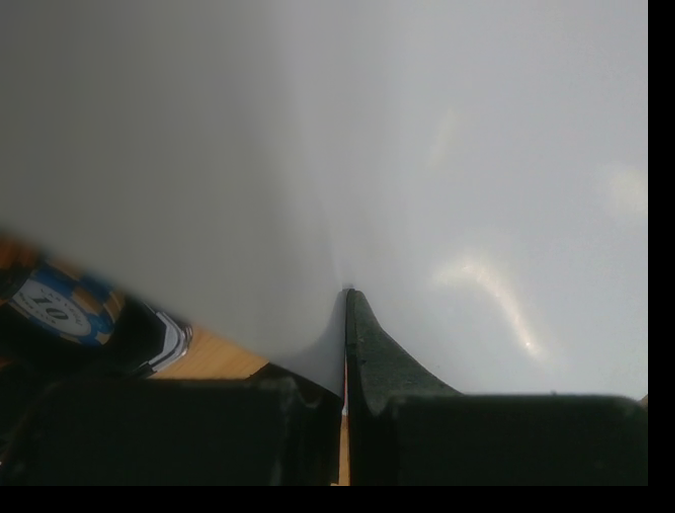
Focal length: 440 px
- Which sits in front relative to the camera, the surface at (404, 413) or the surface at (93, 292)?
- The surface at (404, 413)
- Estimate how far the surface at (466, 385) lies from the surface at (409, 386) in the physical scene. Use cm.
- 19.1cm
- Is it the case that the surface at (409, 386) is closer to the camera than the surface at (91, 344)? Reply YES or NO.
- YES
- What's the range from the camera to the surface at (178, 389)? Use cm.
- 3.5cm
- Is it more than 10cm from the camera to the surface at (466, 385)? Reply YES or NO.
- YES
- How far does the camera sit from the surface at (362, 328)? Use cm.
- 10.4cm
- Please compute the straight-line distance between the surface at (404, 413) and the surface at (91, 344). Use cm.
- 14.1cm
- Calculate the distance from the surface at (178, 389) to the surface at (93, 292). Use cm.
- 11.1cm
